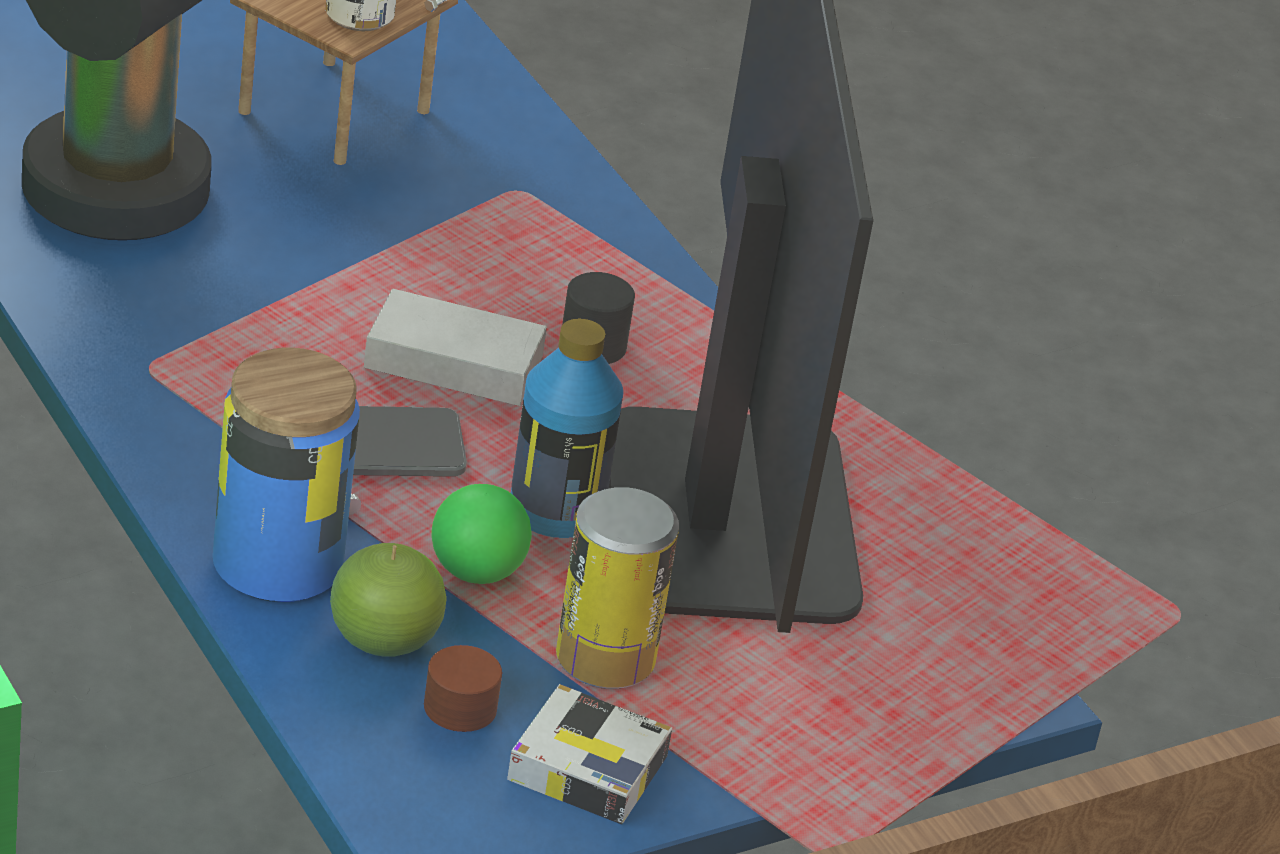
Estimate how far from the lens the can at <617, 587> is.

7.8 feet.

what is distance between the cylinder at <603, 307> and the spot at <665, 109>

5.8 feet.

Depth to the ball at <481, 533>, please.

8.1 feet.

